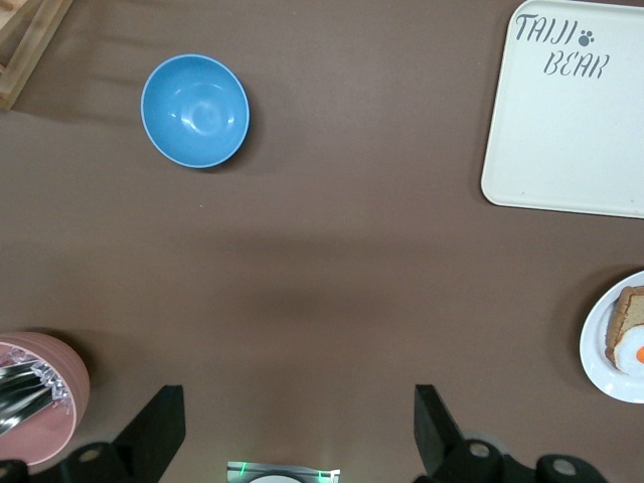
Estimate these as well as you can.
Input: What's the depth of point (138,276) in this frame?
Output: 0.591 m
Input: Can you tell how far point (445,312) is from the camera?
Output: 0.601 m
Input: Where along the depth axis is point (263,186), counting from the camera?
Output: 0.558 m
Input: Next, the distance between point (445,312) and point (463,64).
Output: 0.355 m
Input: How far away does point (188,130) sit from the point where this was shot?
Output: 0.527 m
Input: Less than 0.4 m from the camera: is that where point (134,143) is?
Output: nope
